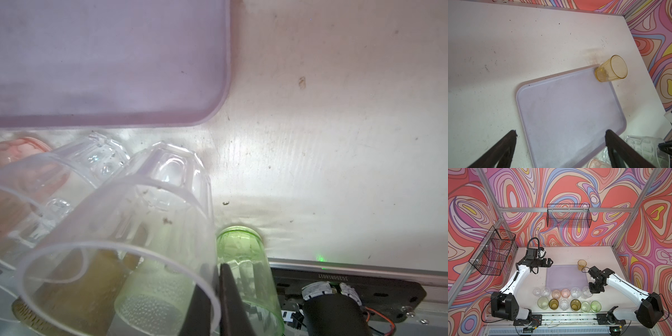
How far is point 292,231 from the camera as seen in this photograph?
0.210 m

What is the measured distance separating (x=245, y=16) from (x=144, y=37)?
7.0 centimetres

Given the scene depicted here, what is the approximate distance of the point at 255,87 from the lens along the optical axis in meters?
0.143

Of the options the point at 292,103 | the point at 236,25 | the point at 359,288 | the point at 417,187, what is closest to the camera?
the point at 236,25

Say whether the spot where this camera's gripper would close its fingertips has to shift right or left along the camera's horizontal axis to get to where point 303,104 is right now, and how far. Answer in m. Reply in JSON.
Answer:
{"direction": "right", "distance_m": 0.067}

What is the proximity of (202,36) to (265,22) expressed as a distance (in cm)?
4.2

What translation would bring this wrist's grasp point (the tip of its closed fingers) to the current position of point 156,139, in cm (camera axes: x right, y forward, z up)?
(-5.5, 7.4, 7.5)

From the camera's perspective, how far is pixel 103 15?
0.124 m

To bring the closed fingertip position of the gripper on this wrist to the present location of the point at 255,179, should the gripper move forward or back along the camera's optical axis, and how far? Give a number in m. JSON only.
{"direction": "forward", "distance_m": 0.087}

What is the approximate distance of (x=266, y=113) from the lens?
0.152 meters

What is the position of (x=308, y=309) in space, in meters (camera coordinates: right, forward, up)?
(0.086, 0.199, -0.136)

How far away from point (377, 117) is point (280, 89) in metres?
0.075

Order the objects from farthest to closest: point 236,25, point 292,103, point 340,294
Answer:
1. point 340,294
2. point 292,103
3. point 236,25

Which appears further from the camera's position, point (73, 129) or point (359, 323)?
point (359, 323)

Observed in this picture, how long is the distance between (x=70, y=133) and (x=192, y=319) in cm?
19.2

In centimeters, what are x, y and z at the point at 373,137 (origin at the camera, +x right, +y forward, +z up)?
(11.7, 15.6, 2.2)

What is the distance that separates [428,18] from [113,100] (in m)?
0.219

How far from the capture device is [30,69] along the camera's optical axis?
0.144m

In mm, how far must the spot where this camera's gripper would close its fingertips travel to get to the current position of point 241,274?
79

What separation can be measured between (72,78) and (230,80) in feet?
0.420

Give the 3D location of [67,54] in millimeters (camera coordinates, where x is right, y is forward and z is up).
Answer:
(-120, 137, 82)

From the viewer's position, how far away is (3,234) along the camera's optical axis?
135 mm

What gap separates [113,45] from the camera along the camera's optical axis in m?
0.133

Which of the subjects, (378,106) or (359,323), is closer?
(378,106)

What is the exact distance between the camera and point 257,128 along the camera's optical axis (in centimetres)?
15.8

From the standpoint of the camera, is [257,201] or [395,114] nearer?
[395,114]

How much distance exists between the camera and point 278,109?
5.89 inches
